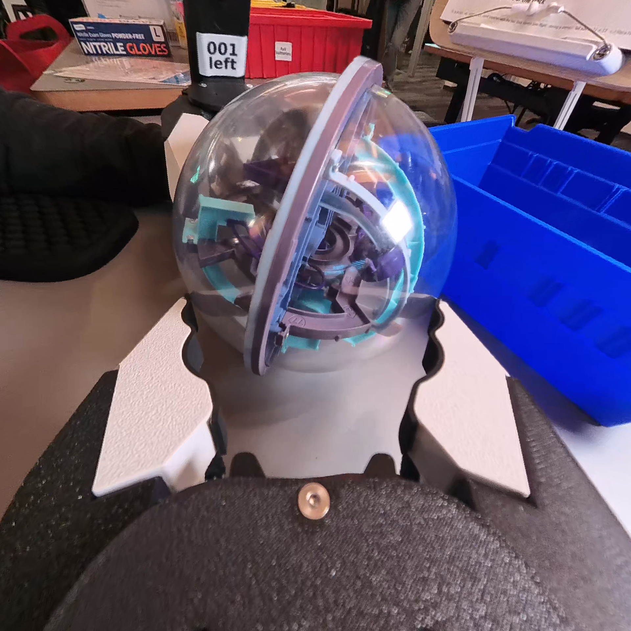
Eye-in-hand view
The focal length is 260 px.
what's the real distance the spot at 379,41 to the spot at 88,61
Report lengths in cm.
309.6

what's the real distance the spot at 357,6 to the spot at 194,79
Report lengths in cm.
417.0

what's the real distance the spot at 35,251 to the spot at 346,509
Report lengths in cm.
34.2

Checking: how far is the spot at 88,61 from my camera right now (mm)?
641

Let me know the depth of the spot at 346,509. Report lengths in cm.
4.8

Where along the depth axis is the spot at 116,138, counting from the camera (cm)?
28.0

